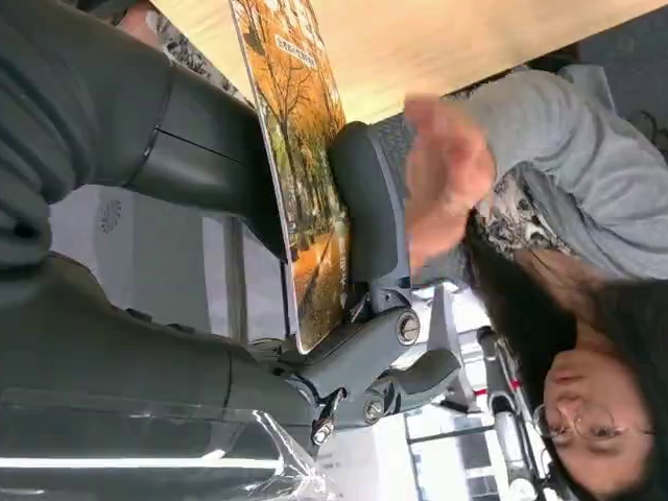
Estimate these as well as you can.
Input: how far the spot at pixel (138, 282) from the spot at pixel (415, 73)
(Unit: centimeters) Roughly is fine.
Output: 75 centimeters
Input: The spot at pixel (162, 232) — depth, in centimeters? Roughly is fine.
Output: 111 centimeters
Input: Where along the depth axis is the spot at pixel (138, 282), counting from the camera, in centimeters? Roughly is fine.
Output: 99 centimeters
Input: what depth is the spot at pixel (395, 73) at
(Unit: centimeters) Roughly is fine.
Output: 52 centimeters
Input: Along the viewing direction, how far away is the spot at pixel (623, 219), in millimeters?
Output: 499 millimeters
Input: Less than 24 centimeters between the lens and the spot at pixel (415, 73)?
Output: no
